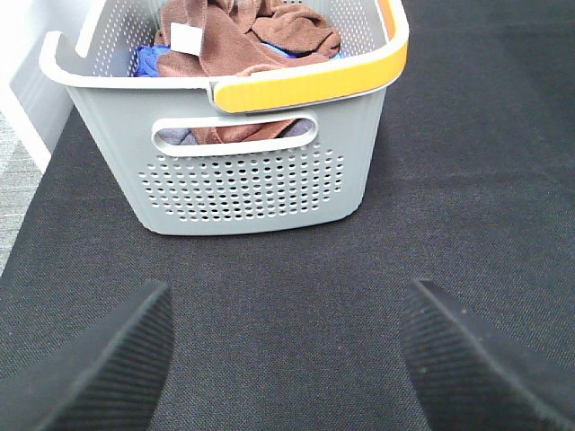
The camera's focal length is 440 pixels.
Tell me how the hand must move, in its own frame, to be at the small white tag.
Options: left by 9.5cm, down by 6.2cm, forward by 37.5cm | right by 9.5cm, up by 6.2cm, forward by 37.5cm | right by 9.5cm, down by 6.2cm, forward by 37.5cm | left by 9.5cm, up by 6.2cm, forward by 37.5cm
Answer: left by 9.5cm, up by 6.2cm, forward by 37.5cm
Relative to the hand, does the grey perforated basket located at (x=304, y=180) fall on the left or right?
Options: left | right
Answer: right
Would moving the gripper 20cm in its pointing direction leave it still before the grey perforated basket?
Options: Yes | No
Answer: Yes
